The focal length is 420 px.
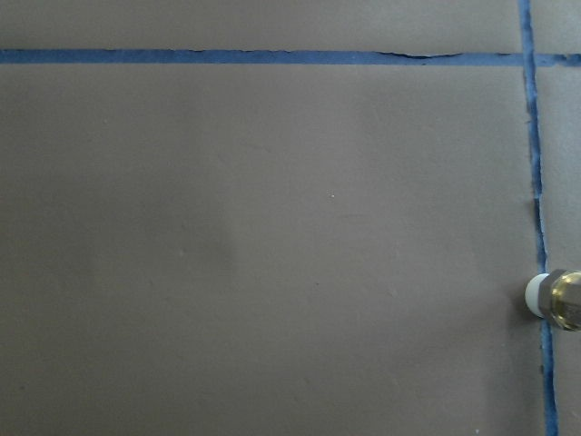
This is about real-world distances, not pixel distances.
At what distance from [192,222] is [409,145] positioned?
0.538ft

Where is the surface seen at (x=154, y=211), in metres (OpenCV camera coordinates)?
(-0.092, -0.006, 0.286)

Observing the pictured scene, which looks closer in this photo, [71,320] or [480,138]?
[71,320]

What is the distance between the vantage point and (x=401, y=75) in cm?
30.7

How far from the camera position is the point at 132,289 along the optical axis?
0.926 feet

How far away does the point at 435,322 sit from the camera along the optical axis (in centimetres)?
30.1

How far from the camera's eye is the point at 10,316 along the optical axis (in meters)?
0.27

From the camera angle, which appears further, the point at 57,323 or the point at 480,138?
the point at 480,138

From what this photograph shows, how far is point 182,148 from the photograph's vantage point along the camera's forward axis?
29.0 centimetres

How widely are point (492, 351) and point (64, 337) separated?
0.30 meters

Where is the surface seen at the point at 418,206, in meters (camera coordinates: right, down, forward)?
(0.091, -0.010, 0.304)

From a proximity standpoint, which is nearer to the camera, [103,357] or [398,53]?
[103,357]

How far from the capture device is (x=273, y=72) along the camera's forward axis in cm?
29.9

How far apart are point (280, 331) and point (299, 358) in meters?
0.02

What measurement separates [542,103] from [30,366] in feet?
1.33

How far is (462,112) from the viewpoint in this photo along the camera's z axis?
0.31 m

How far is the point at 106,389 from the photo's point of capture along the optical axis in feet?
0.91

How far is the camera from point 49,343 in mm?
275

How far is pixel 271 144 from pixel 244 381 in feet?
0.54

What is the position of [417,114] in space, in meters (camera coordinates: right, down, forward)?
(0.092, -0.077, 0.307)

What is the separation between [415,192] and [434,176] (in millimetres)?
18
